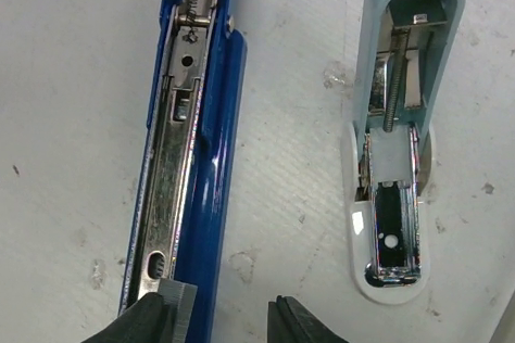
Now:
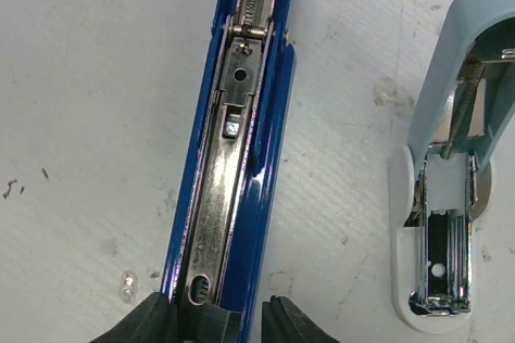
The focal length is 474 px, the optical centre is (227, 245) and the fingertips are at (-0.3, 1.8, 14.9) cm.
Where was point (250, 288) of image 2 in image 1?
[210, 266]
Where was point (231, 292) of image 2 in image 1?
[189, 269]
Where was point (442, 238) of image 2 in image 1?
[396, 212]
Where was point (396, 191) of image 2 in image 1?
[347, 168]
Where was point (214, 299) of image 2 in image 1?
[169, 273]
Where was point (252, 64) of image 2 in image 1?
[198, 50]
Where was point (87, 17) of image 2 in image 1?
[50, 21]
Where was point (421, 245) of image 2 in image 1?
[370, 218]
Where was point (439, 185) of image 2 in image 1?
[383, 157]
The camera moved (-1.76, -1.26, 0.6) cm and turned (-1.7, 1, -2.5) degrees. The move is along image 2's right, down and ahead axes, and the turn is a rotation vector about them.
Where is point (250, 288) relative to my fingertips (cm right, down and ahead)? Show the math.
In image 1: (210, 266)
Lens distortion: small
Corrected for the turn = (210, 266) rotated by (1.7, -1, 2.5) degrees = (201, 251)
Shift in x = 201 - 250 = -49 px
Pixels from centre = 201 - 227 = -26 px
Depth = (focal length * move right - pixels from centre * move ahead) / shift = (474 * (-1.76) - (-26) * 0.6) / (-49) = (-834.24 - (-15.6)) / (-49) = -818.64 / (-49) = 16.7 cm
Right of the camera = (x - centre x) * depth / focal length = (250 - 227) * 16.7 / 474 = 0.8 cm
Down from the camera = (y - centre y) * depth / focal length = (288 - 245) * 16.7 / 474 = 1.5 cm
Offset = (right, down, depth) - fingertips = (0.8, 1.5, 16.7) - (-0.3, 1.8, 14.9) = (1.1, -0.3, 1.8) cm
Would closing now pinch that exact spot? maybe
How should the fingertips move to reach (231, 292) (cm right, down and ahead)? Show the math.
In image 1: (189, 269)
Lens distortion: small
Corrected for the turn = (189, 269) rotated by (1.7, -1, 2.5) degrees = (180, 253)
Shift in x = 180 - 231 = -51 px
Pixels from centre = 180 - 227 = -47 px
Depth = (focal length * move right - pixels from centre * move ahead) / shift = (474 * (-1.76) - (-47) * 0.6) / (-51) = (-834.24 - (-28.2)) / (-51) = -806.04 / (-51) = 15.8 cm
Right of the camera = (x - centre x) * depth / focal length = (231 - 227) * 15.8 / 474 = 0.1 cm
Down from the camera = (y - centre y) * depth / focal length = (292 - 245) * 15.8 / 474 = 1.6 cm
Offset = (right, down, depth) - fingertips = (0.1, 1.6, 15.8) - (-0.3, 1.8, 14.9) = (0.4, -0.2, 0.9) cm
Would closing now pinch that exact spot? maybe
